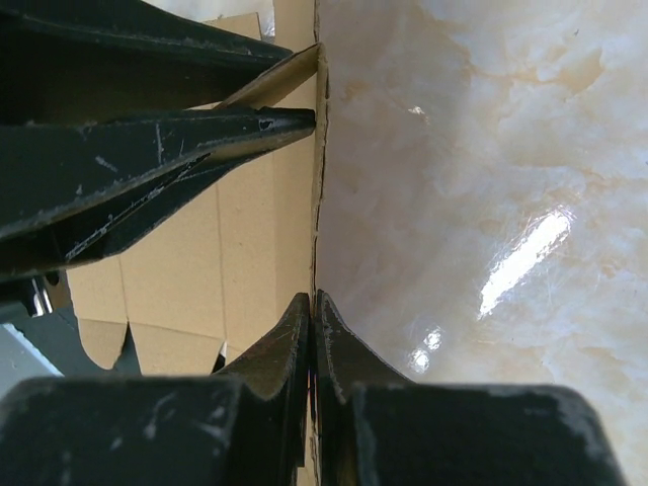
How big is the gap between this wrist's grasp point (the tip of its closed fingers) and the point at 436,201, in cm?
11.1

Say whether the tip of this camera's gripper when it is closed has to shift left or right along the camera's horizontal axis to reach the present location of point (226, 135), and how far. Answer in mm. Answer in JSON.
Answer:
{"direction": "left", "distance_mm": 20}

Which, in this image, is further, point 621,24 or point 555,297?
point 555,297

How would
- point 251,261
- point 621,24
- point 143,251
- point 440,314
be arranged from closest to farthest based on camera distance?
point 621,24 < point 440,314 < point 251,261 < point 143,251

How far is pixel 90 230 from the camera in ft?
0.337

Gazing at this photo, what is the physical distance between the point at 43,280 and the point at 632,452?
0.296 metres

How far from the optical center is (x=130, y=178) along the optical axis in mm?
78

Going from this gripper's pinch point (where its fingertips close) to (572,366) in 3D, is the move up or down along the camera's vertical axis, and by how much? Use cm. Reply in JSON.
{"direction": "down", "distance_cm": 4.7}

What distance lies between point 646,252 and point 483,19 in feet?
0.468

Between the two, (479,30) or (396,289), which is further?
(396,289)

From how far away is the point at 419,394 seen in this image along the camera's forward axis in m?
0.033

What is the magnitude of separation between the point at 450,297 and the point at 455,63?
129 mm

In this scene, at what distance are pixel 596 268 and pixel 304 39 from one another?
203mm

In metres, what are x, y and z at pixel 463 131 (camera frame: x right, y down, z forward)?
(0.074, -0.062, 0.211)

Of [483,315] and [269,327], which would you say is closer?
[483,315]

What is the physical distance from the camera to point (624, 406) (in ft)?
0.713

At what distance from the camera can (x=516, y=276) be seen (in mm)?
220

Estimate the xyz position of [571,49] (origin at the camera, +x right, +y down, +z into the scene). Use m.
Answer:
(0.118, -0.094, 0.187)

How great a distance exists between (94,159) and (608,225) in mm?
226

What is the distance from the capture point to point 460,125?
0.211m

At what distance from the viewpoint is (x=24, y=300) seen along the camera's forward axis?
0.110 metres

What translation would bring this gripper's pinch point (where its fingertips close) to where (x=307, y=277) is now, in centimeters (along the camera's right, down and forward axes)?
(-0.7, 0.0, 11.0)

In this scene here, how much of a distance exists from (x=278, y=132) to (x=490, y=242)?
0.156m

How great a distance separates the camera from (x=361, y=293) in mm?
252

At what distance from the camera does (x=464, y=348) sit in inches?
9.41

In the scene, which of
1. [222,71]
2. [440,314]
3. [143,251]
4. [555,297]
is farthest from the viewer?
[143,251]

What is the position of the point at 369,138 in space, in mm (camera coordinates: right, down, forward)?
(26, -62, 228)
